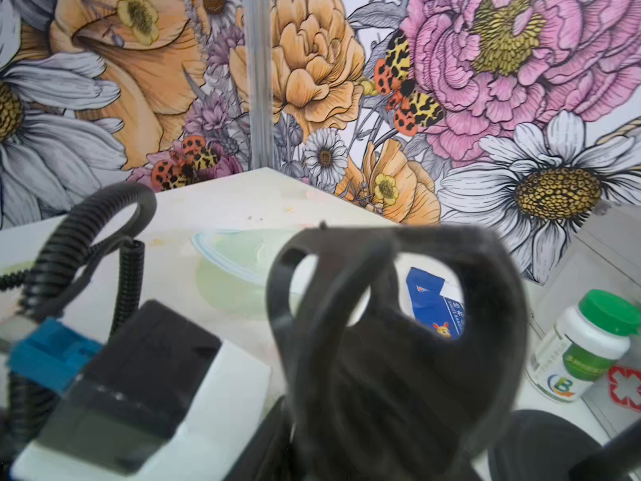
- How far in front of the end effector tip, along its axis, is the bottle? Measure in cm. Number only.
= 12.0
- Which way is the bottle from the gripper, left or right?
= right
